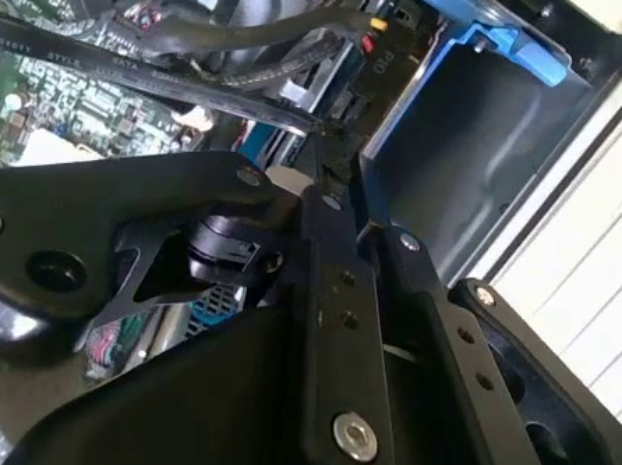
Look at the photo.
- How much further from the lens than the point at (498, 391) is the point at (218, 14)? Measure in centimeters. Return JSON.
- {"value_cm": 12.5}
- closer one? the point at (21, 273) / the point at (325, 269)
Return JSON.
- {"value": "point at (21, 273)"}
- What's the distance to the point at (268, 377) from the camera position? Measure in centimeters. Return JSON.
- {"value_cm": 7.8}
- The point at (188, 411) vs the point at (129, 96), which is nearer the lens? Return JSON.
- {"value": "point at (188, 411)"}
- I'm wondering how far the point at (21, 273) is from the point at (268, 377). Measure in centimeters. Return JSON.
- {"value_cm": 3.4}
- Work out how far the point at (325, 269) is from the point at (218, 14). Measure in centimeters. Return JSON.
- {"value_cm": 15.1}
